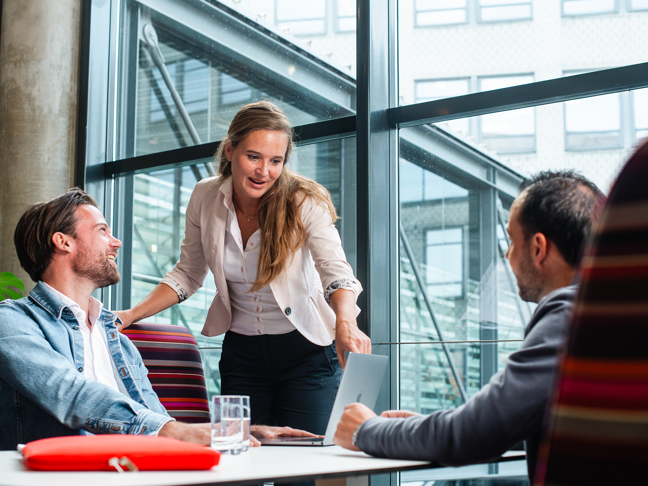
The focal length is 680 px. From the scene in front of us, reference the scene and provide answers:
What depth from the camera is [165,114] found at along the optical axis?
3.93 metres

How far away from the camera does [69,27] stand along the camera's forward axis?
3994 mm

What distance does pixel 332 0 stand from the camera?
11.1 feet

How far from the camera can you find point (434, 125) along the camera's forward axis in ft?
10.1

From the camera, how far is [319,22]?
3.42 metres

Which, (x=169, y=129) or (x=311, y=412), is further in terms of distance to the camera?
(x=169, y=129)

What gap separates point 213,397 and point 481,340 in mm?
1840

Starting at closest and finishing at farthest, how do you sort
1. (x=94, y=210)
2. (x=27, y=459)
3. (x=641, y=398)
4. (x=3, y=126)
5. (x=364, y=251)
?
(x=641, y=398), (x=27, y=459), (x=94, y=210), (x=364, y=251), (x=3, y=126)

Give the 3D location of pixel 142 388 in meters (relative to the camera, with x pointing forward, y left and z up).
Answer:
(1.85, 0.49, -0.40)

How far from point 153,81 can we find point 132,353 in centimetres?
249

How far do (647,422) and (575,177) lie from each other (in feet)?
2.45

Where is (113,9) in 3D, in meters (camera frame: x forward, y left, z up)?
(4.17, 1.29, 1.43)

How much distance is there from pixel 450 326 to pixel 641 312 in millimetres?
2537

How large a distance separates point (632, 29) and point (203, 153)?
6.82ft

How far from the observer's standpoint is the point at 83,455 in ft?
2.98

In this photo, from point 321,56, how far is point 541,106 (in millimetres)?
1127

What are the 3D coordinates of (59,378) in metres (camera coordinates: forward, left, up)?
(1.41, 0.55, -0.28)

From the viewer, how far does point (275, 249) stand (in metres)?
2.15

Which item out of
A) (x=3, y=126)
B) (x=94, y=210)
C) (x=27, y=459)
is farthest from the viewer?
(x=3, y=126)

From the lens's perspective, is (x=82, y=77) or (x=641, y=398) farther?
(x=82, y=77)

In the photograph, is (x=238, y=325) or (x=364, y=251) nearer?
(x=238, y=325)

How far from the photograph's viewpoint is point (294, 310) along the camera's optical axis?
2.14 m

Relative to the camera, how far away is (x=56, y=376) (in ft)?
4.62
